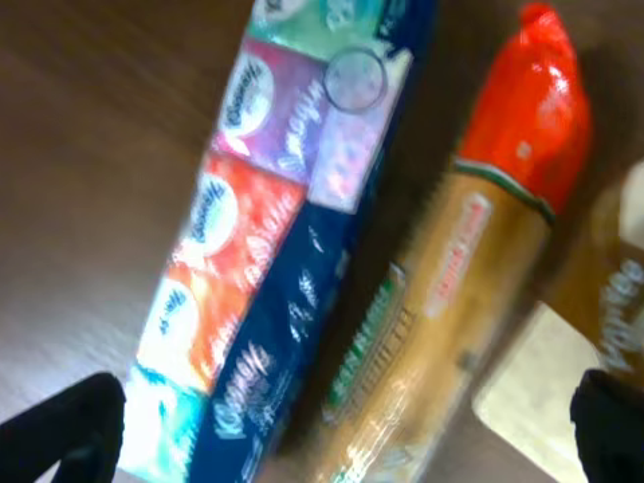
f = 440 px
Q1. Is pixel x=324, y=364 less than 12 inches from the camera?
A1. yes

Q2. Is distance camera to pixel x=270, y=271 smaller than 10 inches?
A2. yes

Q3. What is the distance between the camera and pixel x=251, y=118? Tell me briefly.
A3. About 7.9 inches from the camera.

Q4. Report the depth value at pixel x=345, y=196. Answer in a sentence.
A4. That's 7.6 inches.

